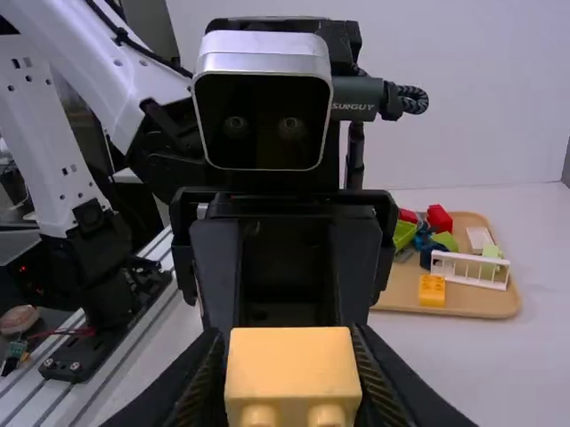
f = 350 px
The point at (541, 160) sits 70.0cm from the camera.
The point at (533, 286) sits 46.5cm from the camera.
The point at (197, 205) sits 15.9cm from the camera.
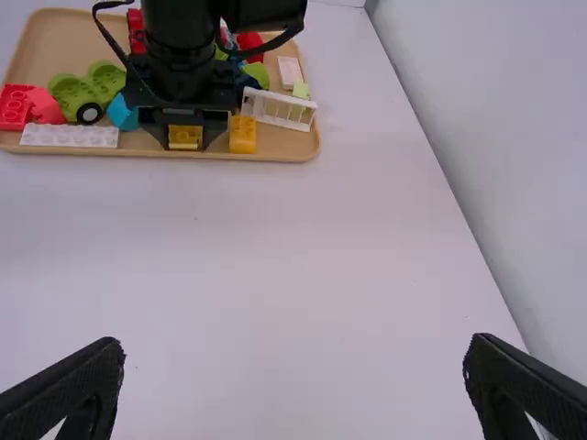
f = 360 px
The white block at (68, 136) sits 39.4cm from the camera.
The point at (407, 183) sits 49.1cm from the camera.
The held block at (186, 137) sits 41.3cm from the camera.
